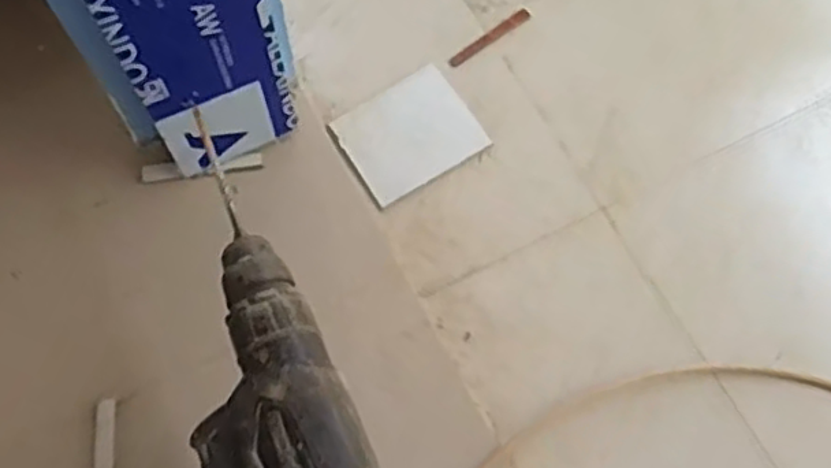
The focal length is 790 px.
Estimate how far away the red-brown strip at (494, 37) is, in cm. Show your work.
Opposite edges: (448, 64), (529, 11)
Real span ≈ 8.9 cm
Apparent span = sqrt((529 - 448)^2 + (64 - 11)^2) = 97 px
Distance = focal length * real span / apparent span = 790 * 8.9 / 97 = 72.5 cm
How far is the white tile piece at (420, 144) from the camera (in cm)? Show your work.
Opposite edges: (353, 167), (464, 102)
Real span ≈ 11.1 cm
Apparent span = sqrt((464 - 353)^2 + (167 - 102)^2) = 129 px
Distance = focal length * real span / apparent span = 790 * 11.1 / 129 = 68.0 cm
